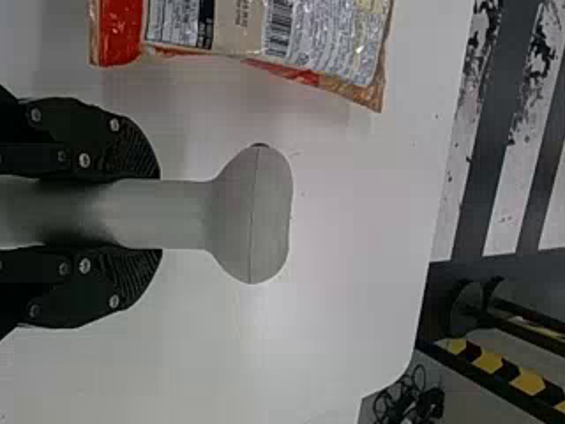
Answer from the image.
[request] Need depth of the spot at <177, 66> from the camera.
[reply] 24.6 cm
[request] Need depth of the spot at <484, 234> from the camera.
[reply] 209.0 cm
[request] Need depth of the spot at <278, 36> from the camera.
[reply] 22.5 cm
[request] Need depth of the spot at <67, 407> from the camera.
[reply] 25.2 cm
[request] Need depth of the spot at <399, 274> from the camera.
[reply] 42.8 cm
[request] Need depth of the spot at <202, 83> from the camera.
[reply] 25.7 cm
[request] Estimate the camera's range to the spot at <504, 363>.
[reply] 190.3 cm
